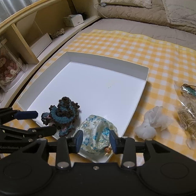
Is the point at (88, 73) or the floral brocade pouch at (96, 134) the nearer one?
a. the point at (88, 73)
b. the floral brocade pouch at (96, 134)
b
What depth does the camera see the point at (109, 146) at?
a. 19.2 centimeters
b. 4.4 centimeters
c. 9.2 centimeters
a
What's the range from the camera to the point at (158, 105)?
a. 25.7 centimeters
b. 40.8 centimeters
a
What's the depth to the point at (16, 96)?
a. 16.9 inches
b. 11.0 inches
a
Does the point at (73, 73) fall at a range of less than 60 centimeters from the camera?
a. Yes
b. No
a
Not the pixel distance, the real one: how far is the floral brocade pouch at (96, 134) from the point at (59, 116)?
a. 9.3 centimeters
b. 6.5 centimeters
a
